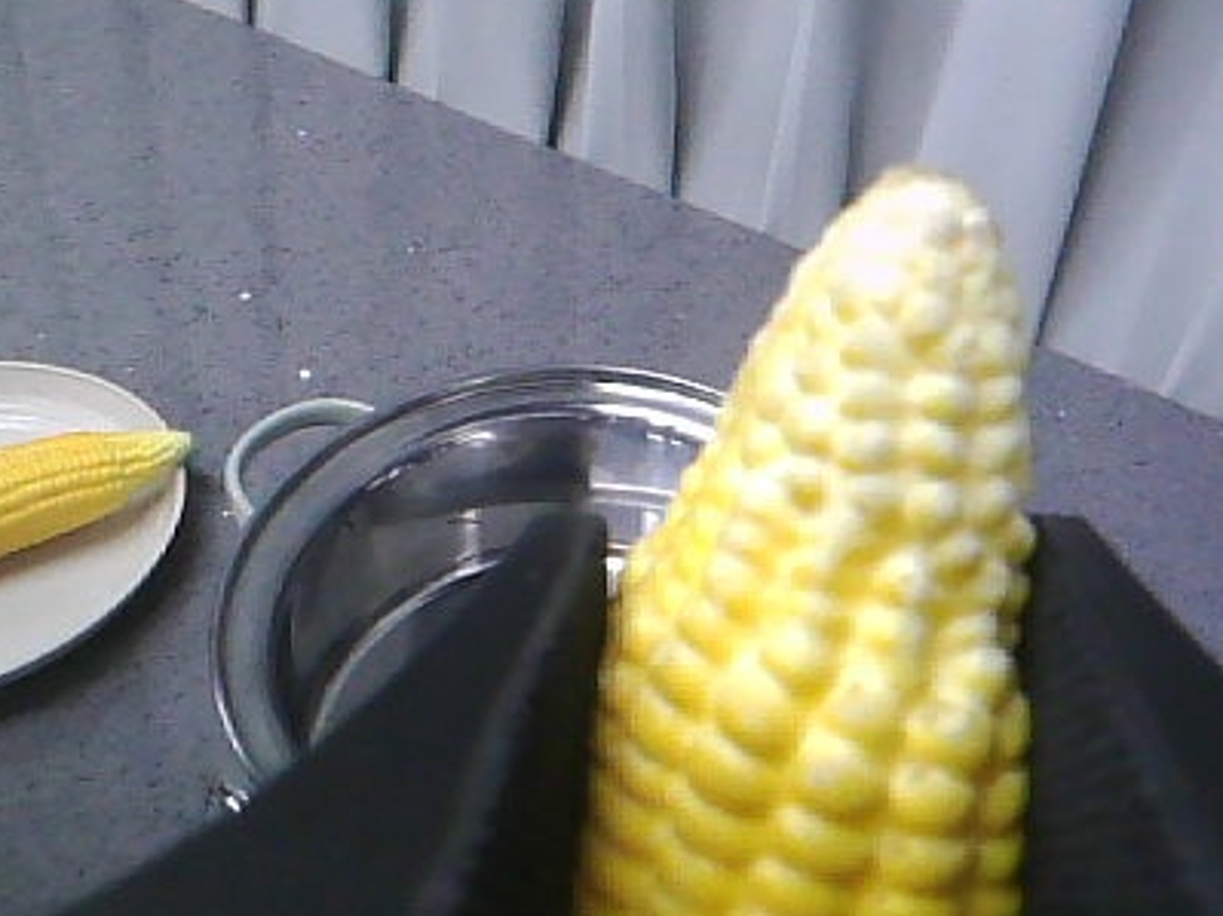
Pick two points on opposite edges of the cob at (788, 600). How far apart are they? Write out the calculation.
Actual size ≈ 2.9 cm
Edge pixels: (620, 598), (1018, 604)
Size in the image = √((1018 − 620)² + (604 − 598)²) = 398 px
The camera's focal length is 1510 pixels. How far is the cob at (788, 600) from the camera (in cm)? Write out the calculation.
Depth = focal length × actual size / size in the image = 1510 × 2.9 / 398 = 11.0 cm
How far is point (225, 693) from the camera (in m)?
0.481
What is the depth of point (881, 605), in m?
0.103
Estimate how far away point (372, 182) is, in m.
0.935
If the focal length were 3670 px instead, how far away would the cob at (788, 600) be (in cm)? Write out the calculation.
Depth = focal length × actual size / size in the image = 3670 × 2.9 / 398 = 26.7 cm
